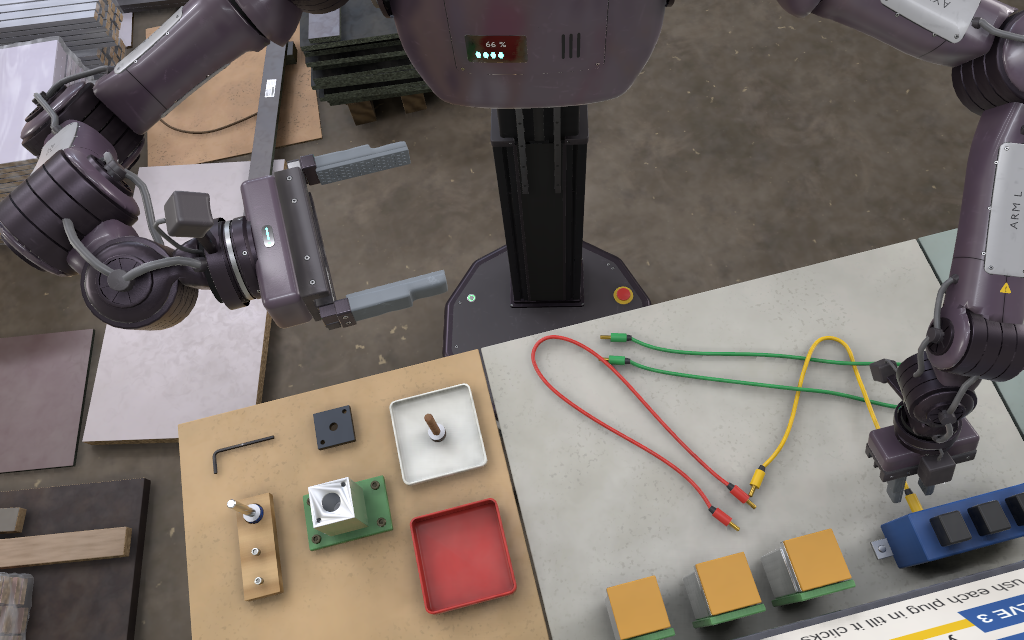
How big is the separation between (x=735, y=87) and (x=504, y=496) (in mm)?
1799

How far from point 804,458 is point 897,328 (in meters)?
0.259

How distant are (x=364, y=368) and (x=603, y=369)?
1.100 meters

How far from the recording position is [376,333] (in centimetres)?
215.8

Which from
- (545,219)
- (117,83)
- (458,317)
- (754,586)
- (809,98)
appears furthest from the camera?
(809,98)

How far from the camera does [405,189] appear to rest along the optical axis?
7.692 feet

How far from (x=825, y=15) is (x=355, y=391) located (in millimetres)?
806

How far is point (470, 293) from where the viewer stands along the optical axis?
6.229 ft

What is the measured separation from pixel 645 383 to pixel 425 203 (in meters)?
1.333

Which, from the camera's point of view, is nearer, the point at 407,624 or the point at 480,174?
the point at 407,624

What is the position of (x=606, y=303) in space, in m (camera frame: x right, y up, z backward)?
(0.230, 0.040, -1.865)

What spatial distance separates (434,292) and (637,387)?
636 mm

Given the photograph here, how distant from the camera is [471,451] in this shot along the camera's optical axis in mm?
1124

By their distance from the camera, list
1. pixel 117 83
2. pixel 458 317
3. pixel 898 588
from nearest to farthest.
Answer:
pixel 117 83
pixel 898 588
pixel 458 317

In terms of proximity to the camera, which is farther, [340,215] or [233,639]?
[340,215]

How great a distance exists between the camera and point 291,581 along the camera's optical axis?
3.513 feet

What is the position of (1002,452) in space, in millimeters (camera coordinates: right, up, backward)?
(693, -187, -1080)

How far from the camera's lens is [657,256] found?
2199mm

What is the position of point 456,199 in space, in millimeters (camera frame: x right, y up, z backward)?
(-168, 365, -2319)

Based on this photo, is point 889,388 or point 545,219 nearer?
point 889,388

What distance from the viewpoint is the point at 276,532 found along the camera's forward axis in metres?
1.096

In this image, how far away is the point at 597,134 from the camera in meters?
2.381

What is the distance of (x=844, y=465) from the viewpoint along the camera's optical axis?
1.087 m
